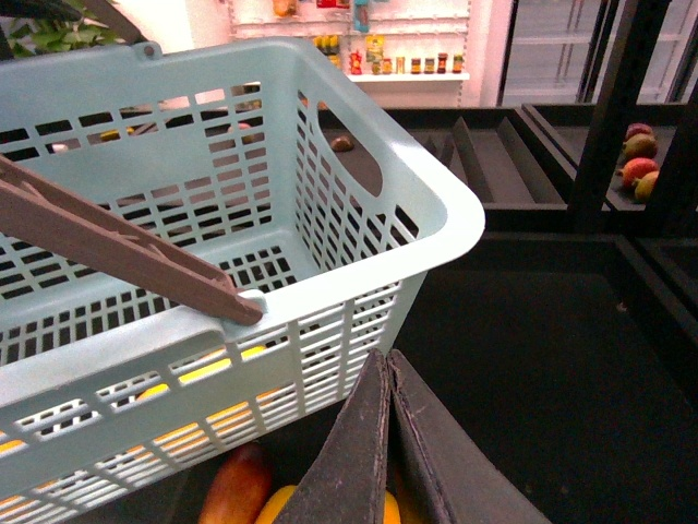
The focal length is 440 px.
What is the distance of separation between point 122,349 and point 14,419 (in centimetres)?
4.6

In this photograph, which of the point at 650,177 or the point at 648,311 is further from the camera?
the point at 650,177

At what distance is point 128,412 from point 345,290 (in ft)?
0.38

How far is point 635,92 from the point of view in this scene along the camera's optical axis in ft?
2.12

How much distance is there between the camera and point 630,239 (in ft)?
2.67

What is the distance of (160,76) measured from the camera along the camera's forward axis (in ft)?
1.12

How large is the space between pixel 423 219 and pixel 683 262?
2.401ft

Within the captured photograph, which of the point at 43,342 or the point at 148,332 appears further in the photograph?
the point at 43,342

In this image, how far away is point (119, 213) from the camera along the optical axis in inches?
15.39

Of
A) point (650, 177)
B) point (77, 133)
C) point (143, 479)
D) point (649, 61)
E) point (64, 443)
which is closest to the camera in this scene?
point (64, 443)

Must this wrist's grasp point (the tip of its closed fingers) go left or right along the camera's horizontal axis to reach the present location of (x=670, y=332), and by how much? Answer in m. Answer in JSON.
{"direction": "right", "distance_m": 0.443}

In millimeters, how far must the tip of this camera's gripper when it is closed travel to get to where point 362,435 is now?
30

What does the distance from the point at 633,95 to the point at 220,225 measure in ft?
2.08

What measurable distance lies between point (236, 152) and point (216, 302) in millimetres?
286

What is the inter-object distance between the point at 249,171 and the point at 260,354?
26.0 cm

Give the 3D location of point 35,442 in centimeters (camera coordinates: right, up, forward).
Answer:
(-13.3, -7.5, 18.3)

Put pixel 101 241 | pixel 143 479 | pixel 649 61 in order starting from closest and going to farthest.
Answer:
pixel 101 241 → pixel 143 479 → pixel 649 61

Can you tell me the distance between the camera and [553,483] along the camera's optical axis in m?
0.47

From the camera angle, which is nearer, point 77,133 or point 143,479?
point 143,479

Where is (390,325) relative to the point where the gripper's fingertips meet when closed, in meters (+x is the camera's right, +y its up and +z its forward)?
(0.016, -0.012, 0.153)

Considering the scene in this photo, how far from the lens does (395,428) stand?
0.278 ft

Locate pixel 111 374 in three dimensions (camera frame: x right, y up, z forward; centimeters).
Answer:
(-8.3, -3.7, 15.0)

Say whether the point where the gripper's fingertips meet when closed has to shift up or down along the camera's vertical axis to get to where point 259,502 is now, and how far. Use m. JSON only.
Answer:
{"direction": "down", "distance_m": 0.212}

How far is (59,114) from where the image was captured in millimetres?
327

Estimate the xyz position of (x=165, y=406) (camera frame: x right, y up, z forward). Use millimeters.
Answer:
(-89, -67, 208)

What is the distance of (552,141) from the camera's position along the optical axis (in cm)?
111.9

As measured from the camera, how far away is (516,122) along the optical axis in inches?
52.04
